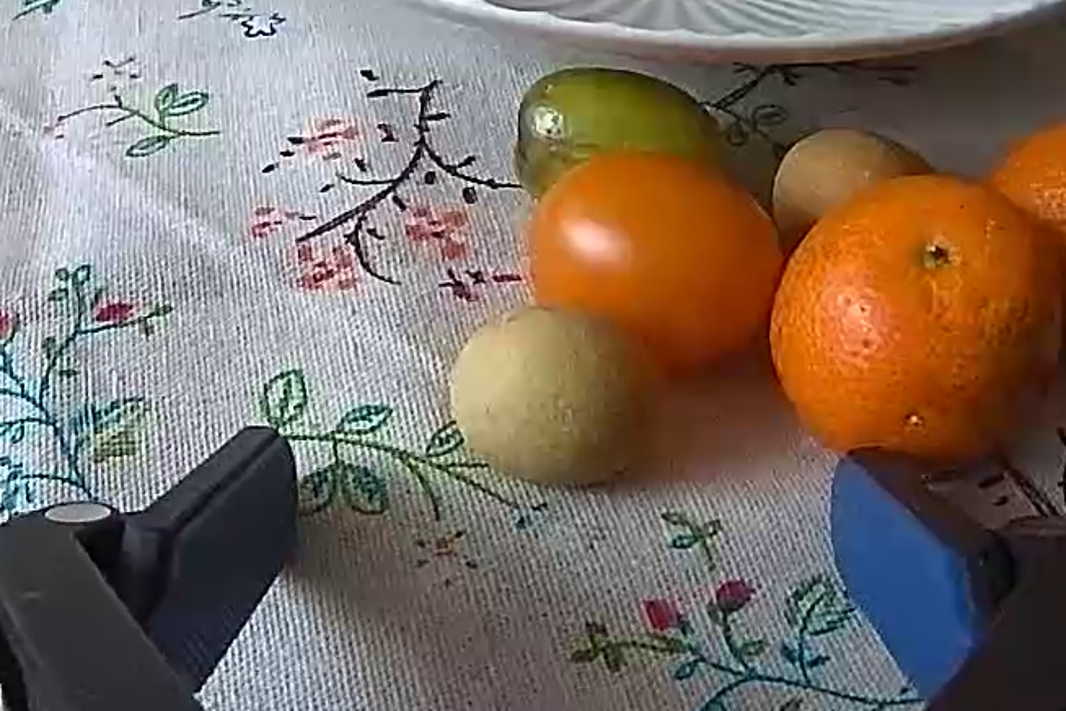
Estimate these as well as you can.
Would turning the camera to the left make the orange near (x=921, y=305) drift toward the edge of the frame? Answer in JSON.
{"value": "yes"}
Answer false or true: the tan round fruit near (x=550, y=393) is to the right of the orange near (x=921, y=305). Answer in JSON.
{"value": "false"}
